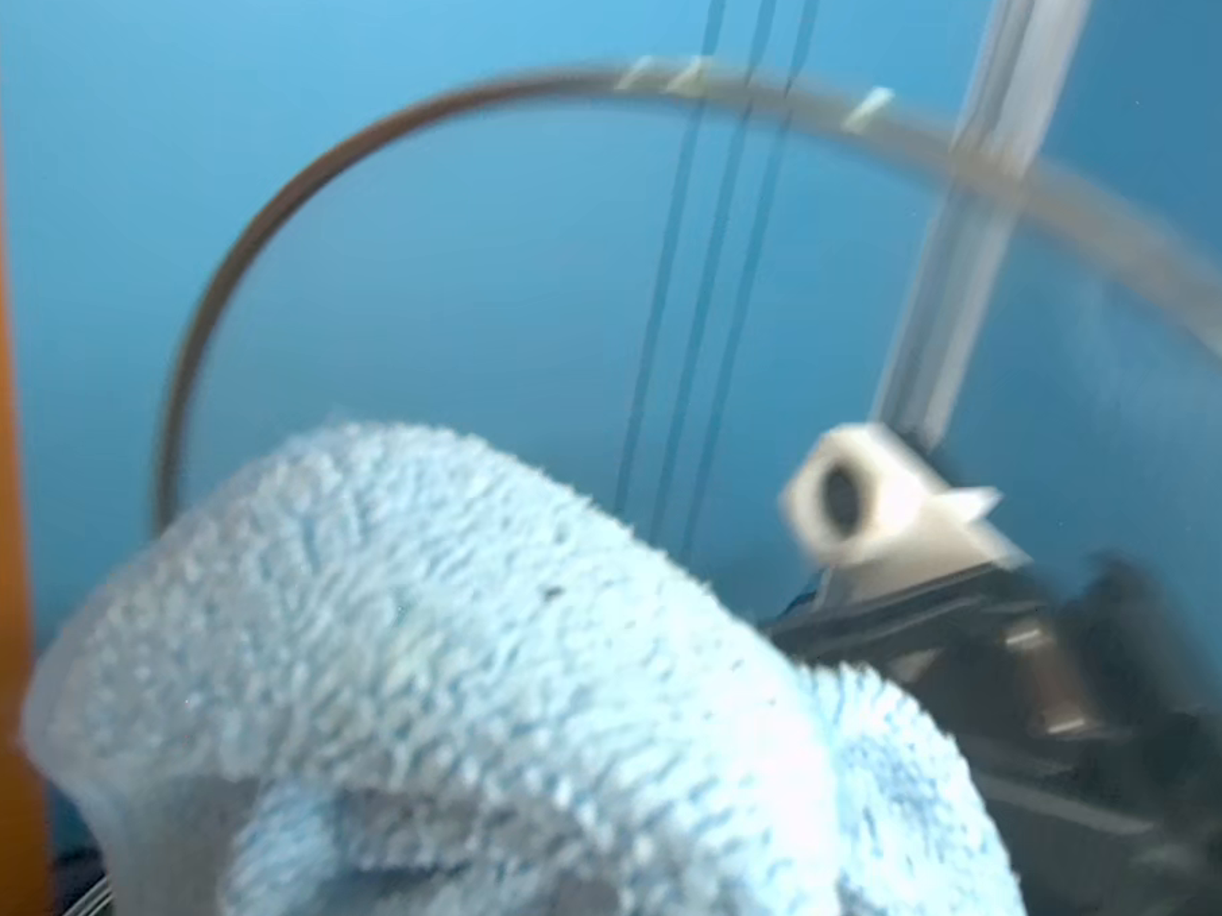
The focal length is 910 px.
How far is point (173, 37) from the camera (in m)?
0.354
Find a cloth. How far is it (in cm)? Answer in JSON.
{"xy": [464, 714], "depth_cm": 6.8}
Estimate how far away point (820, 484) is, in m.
0.274
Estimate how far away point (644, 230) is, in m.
0.543
